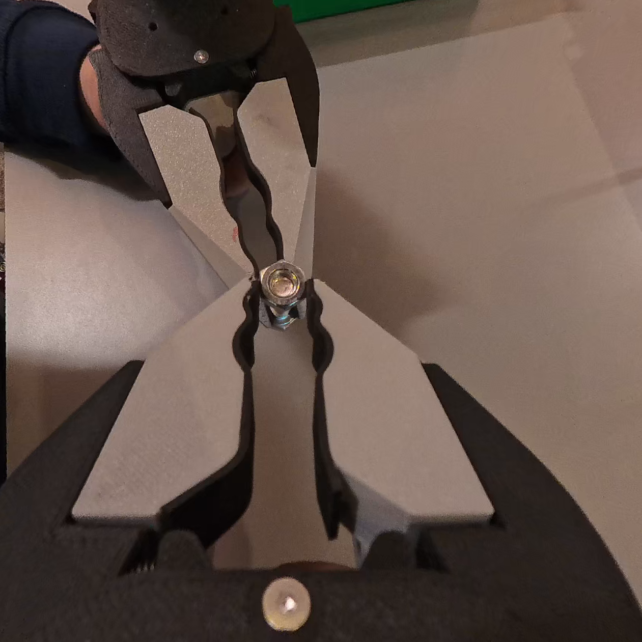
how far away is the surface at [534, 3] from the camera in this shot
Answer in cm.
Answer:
38.1 cm.
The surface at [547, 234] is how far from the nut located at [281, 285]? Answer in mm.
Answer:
237 mm.
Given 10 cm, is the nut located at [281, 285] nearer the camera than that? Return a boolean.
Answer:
False
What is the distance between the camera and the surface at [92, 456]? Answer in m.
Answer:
0.069 m.
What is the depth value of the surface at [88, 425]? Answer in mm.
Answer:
75 mm.
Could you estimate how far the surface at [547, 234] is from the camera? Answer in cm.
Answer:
30.8 cm.
